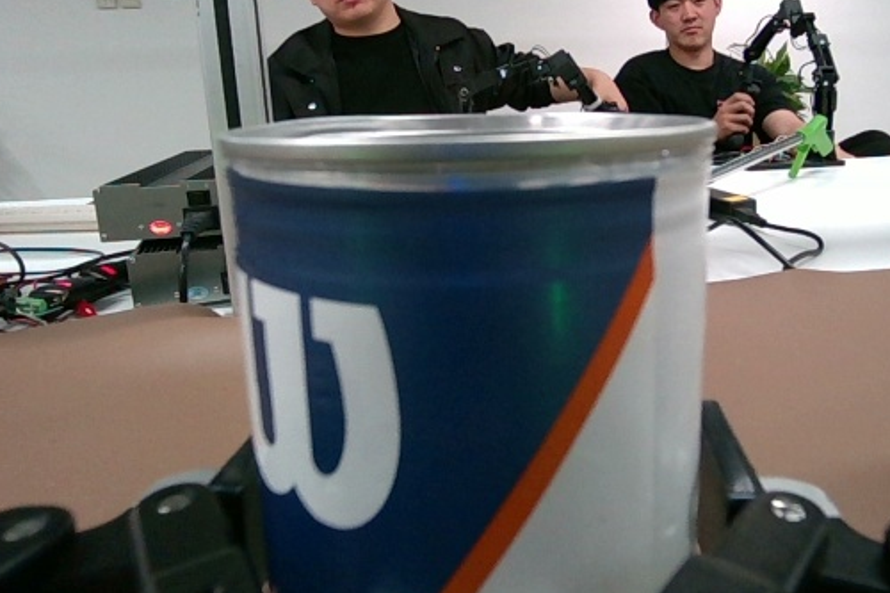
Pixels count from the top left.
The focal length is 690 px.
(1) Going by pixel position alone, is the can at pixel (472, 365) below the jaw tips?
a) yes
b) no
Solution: b
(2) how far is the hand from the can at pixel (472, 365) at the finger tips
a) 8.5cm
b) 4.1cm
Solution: a
